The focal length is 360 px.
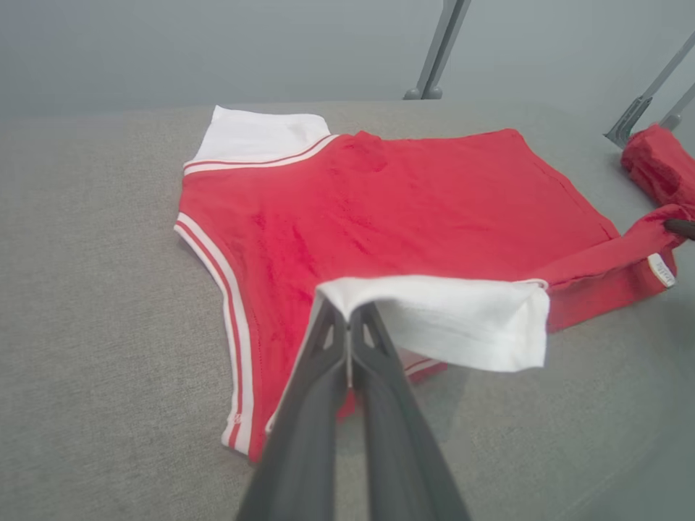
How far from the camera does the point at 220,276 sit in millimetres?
245

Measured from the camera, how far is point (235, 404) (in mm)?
201

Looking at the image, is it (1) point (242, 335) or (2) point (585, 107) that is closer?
(1) point (242, 335)

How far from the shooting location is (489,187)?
388 mm

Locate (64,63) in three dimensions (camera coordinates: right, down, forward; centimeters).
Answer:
(-43.6, -30.4, 54.5)

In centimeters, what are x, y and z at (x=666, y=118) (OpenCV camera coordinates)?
(103.6, -46.5, 111.4)

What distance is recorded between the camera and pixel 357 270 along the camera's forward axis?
0.269m

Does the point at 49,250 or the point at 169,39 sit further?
the point at 169,39

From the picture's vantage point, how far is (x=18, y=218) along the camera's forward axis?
25.0 cm

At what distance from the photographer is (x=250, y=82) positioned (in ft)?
2.238

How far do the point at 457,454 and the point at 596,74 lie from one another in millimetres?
1247

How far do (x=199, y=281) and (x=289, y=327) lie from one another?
0.072 metres

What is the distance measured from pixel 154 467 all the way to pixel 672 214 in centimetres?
47.1

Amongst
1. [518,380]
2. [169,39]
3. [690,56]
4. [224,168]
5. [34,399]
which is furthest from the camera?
[690,56]

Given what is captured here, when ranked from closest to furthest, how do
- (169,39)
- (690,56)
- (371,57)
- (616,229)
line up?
(616,229), (169,39), (371,57), (690,56)

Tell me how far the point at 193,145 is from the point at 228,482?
0.291 meters

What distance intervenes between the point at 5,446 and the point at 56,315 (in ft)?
0.242

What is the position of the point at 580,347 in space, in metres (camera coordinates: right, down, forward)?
(0.192, 0.072, 0.283)

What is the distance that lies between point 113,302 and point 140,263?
0.033 meters

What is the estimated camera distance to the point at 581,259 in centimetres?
29.3

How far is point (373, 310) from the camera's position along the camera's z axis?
96 millimetres

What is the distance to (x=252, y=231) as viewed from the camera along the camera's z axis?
0.861 feet

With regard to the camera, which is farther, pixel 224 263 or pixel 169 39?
pixel 169 39
